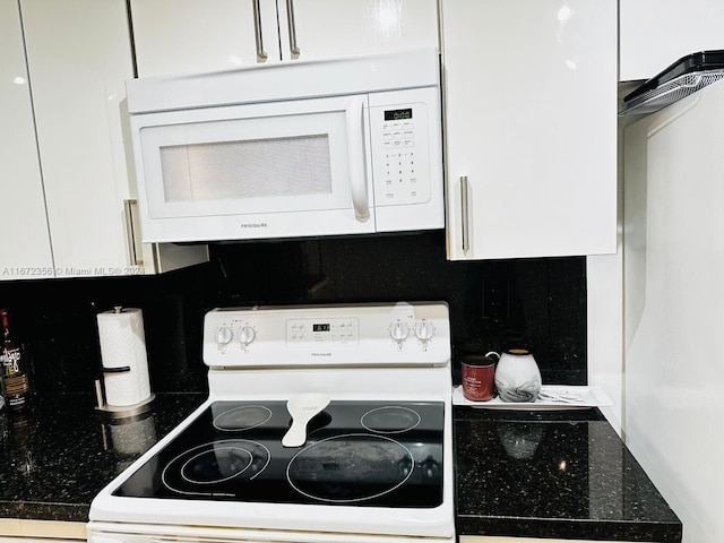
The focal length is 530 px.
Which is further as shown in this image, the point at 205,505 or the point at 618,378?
the point at 618,378

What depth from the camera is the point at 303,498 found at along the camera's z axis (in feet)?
3.43

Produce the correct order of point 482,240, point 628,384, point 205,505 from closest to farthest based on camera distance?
point 205,505 < point 482,240 < point 628,384

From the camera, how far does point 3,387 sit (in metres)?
1.65

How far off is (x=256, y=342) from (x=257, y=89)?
2.30ft

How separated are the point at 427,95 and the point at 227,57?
488 millimetres

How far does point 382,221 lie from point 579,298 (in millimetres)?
683

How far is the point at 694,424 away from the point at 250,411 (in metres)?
1.07

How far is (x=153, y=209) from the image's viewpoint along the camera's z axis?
129 centimetres

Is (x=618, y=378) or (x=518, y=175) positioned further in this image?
(x=618, y=378)

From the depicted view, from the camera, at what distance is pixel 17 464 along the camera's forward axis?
1.29 m

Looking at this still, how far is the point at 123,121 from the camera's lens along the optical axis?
1.34 metres

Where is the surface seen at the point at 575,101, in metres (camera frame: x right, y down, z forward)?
(0.47, -0.38, 1.17)

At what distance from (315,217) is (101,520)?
30.2 inches

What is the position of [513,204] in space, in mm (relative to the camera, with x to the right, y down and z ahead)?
(346, -154, 1214)

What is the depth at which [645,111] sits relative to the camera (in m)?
1.28

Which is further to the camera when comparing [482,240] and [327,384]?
[327,384]

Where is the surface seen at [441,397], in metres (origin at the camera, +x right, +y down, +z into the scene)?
(0.22, 0.35, 1.47)

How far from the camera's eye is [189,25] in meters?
1.26

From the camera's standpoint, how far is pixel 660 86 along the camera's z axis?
1.06 meters

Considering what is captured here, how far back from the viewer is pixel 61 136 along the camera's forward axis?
1.35 m

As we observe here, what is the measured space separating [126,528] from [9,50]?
1.19 meters

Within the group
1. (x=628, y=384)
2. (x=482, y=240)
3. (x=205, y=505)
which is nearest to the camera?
(x=205, y=505)
